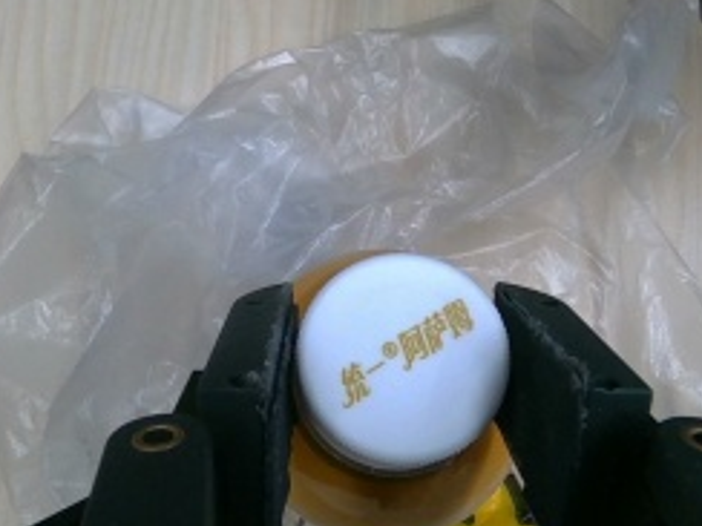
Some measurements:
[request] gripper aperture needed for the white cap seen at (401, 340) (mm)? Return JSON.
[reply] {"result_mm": 31}
